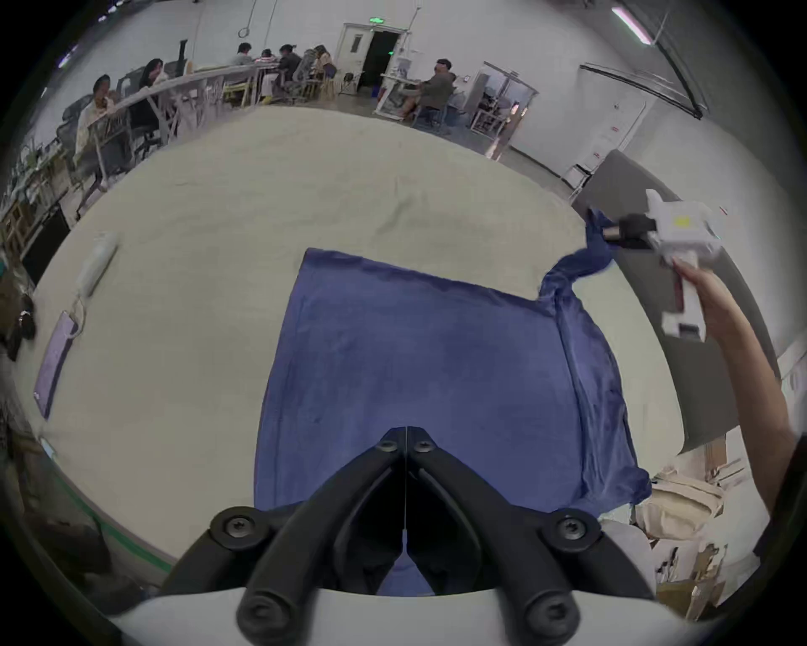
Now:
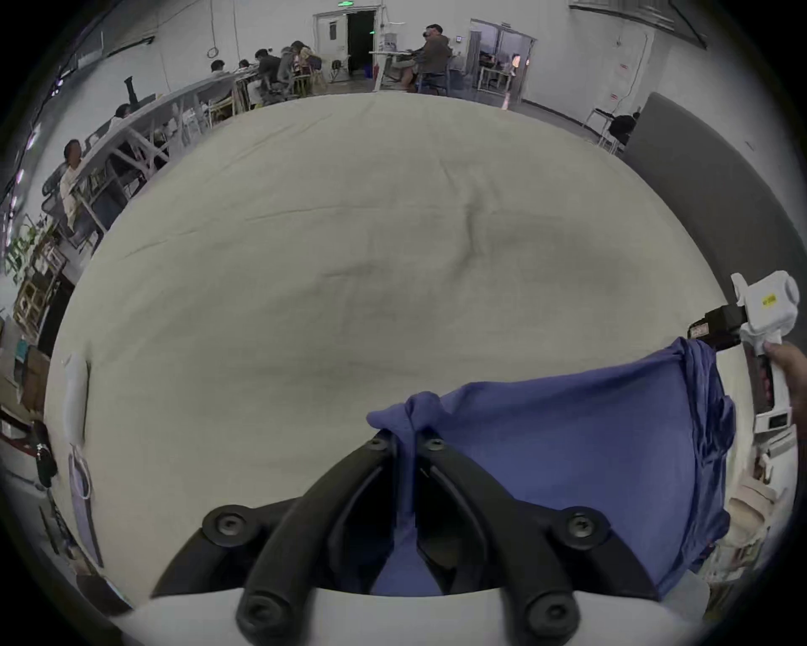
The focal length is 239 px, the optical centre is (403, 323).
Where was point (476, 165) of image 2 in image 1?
[419, 184]
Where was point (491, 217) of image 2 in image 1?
[413, 211]
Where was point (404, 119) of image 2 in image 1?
[382, 146]
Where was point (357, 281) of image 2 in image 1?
[326, 224]
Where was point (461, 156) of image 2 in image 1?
[411, 177]
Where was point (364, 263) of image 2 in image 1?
[332, 218]
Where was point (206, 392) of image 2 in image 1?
[227, 256]
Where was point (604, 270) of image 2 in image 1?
[488, 252]
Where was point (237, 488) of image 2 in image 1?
[230, 300]
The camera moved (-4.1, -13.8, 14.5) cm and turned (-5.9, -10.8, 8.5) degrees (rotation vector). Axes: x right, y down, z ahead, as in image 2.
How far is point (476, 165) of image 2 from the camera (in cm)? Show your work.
In image 1: (419, 184)
Lens distortion: too large to triangulate
Estimated depth ≈ 31.2 cm
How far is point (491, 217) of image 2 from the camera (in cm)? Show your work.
In image 1: (413, 211)
Lens distortion: too large to triangulate
Estimated depth ≈ 24.7 cm
